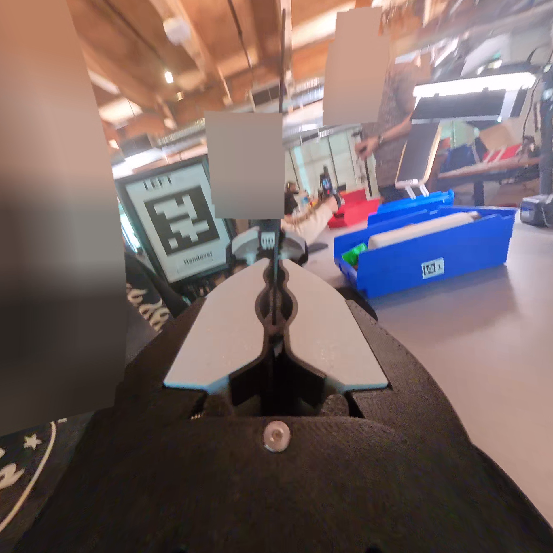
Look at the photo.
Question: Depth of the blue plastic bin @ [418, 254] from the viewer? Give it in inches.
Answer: 16.9

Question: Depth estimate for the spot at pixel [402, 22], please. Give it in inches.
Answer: 152.6

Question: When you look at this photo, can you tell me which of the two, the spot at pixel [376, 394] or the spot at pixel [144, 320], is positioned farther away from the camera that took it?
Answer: spot at pixel [144, 320]

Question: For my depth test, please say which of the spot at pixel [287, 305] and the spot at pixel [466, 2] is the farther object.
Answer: spot at pixel [466, 2]

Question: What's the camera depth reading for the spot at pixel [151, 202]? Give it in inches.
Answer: 23.6

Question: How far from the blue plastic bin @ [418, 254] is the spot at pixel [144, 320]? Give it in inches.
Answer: 18.7

